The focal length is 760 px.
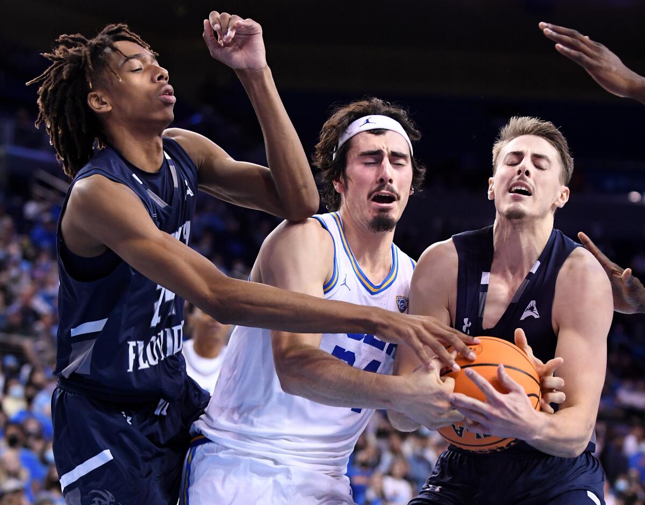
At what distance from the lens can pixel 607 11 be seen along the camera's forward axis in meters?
16.2

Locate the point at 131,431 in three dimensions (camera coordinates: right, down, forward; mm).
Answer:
(-800, 752, 3191)

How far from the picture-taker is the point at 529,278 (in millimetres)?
3350

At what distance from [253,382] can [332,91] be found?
16775 mm

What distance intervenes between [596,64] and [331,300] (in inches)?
71.8

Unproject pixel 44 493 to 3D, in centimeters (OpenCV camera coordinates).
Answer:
(-280, 242, 765)

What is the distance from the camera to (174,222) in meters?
3.33

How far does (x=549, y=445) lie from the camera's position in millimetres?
2896

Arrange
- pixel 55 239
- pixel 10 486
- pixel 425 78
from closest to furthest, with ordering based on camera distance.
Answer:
pixel 10 486
pixel 55 239
pixel 425 78

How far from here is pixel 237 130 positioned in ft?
57.6

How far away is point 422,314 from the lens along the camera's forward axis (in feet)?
11.1

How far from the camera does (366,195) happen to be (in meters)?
3.63

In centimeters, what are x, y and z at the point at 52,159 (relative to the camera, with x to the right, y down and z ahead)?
(-528, -181, 1487)

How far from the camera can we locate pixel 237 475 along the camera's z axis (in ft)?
10.8

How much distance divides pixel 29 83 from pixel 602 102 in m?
17.7

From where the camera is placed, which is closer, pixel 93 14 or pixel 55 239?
pixel 55 239

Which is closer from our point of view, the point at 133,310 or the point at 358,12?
the point at 133,310

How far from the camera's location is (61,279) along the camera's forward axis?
3180mm

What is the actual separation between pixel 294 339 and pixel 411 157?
125 centimetres

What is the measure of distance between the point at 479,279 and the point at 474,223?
43.7 ft

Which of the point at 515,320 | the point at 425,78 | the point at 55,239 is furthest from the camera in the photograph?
the point at 425,78

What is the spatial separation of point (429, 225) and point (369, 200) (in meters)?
13.2

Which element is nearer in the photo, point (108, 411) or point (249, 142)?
point (108, 411)
